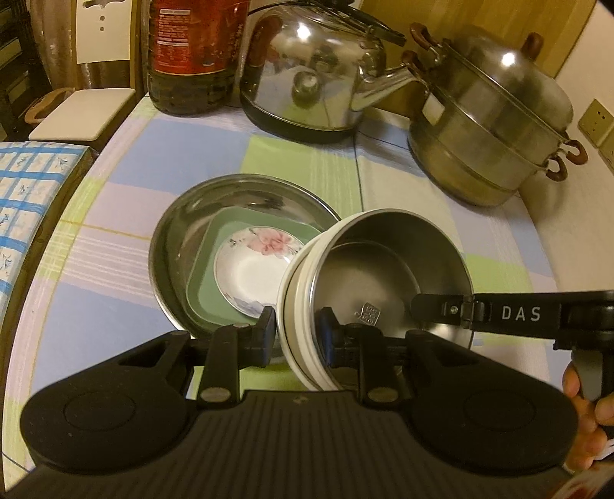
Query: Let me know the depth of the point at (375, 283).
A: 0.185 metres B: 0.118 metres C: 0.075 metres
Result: A
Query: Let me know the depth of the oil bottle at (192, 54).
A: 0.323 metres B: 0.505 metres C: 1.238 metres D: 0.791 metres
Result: A
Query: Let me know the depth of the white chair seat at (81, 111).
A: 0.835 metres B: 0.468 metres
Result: A
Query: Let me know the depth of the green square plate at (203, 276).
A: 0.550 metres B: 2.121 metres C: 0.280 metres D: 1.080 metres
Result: C
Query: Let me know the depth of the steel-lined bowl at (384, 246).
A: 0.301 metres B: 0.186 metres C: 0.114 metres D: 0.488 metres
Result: B
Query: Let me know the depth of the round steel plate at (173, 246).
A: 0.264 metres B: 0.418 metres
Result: A
